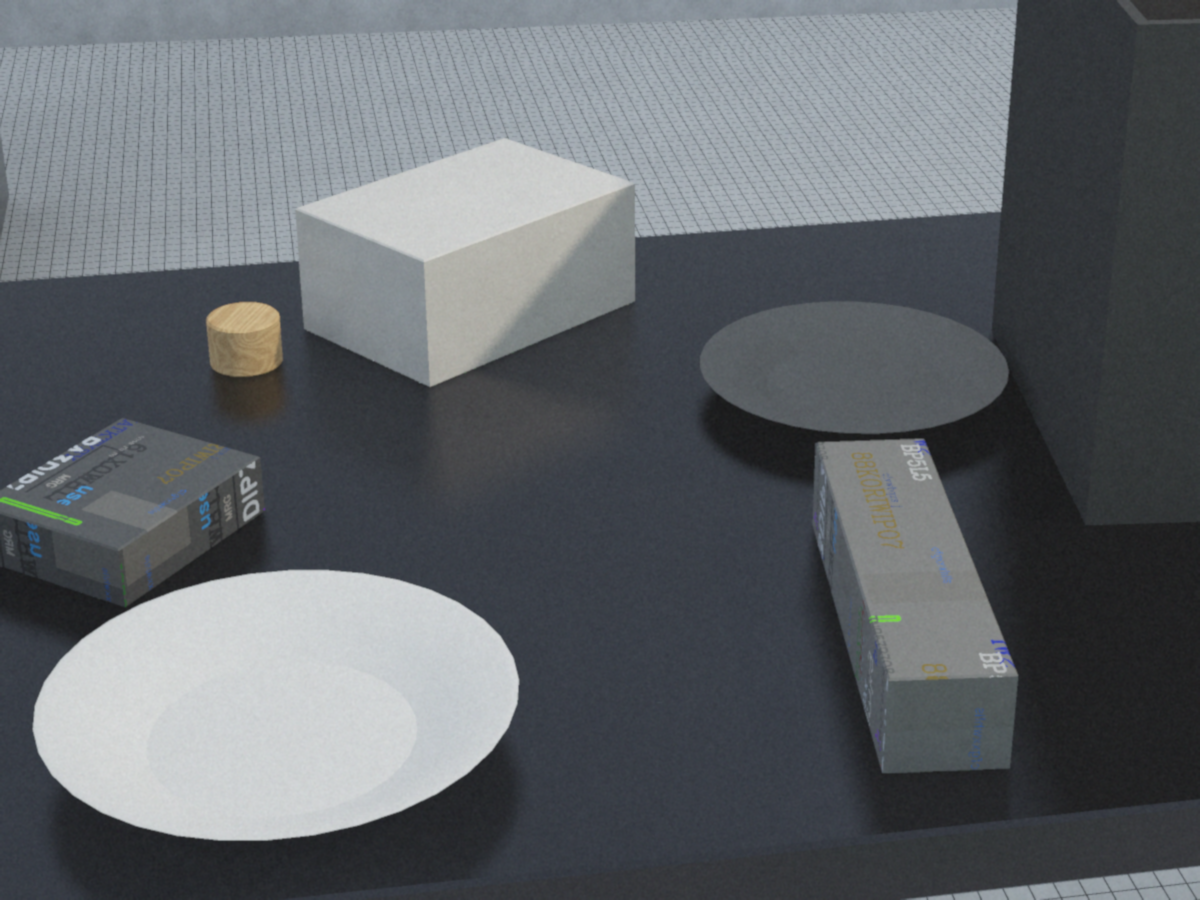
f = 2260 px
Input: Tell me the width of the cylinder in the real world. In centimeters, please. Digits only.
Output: 3
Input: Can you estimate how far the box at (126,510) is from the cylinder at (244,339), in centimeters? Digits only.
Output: 18
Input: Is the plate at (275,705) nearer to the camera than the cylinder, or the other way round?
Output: plate
